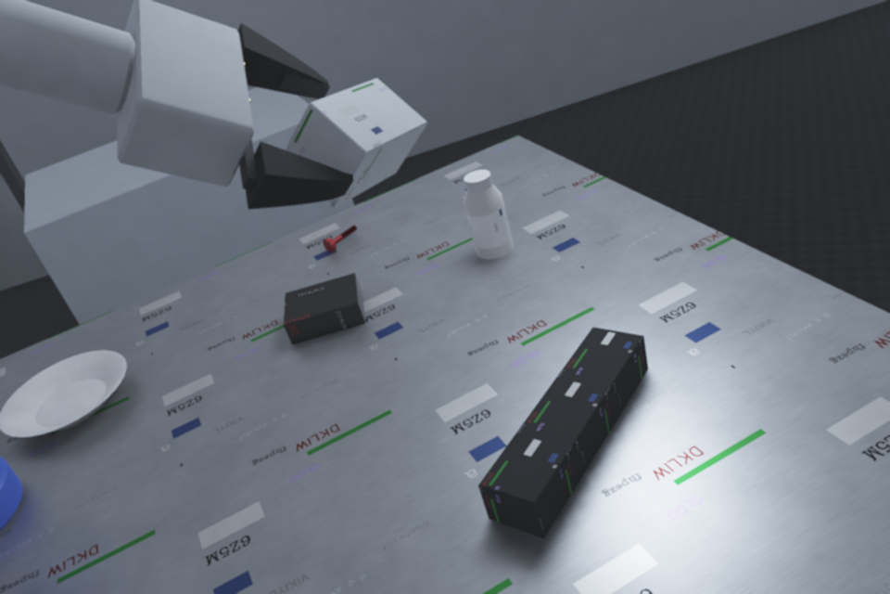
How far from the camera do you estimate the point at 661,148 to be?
306.8 centimetres

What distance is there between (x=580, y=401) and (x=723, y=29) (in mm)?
3508

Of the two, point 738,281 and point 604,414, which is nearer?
point 604,414

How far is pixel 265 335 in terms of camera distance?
904 mm

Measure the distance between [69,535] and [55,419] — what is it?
0.633 feet

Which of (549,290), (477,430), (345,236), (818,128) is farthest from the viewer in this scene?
(818,128)

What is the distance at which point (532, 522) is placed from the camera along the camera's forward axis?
57.1 centimetres

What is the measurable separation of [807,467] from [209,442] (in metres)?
0.526

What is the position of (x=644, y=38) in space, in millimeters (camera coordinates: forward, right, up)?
(3597, 905, 1170)

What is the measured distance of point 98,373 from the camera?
910 mm

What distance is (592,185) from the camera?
3.321 feet

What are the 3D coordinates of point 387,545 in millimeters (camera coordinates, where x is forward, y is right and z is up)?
(607, -44, -190)

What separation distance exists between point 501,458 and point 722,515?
0.528ft

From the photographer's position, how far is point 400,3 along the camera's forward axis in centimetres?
328.6

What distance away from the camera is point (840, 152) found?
270.7 cm

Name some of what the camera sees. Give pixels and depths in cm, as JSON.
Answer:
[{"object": "plate", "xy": [63, 393], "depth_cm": 89.9}, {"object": "box", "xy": [564, 432], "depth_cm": 60.6}]

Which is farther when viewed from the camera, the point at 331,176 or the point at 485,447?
the point at 485,447

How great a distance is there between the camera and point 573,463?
0.598 meters
